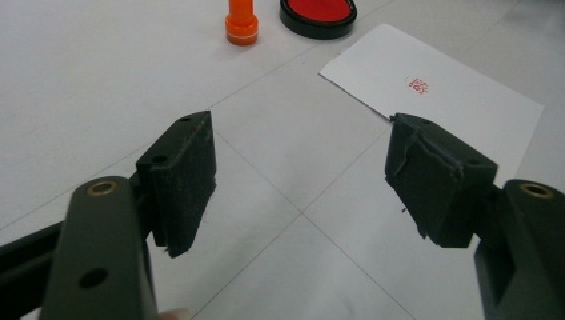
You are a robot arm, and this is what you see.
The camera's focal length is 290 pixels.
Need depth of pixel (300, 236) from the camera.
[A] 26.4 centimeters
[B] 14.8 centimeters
B
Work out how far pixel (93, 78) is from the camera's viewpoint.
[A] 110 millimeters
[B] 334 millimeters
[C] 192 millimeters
C
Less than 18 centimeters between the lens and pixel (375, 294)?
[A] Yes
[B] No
A
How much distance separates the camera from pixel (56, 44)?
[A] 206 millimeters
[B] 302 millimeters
A
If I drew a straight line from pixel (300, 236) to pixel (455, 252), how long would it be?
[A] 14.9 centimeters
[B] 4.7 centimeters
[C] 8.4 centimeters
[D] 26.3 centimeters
C
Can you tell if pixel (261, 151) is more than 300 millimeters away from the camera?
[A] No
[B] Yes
A
